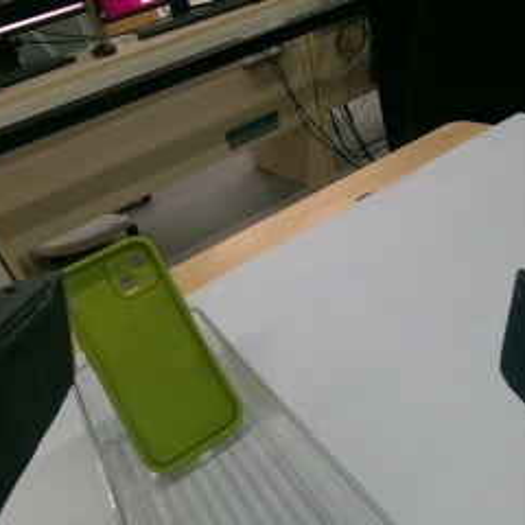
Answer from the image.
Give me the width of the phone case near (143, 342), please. 2.9 inches
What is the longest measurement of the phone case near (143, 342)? 6.0 inches
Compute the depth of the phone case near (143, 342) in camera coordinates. 13.0 inches
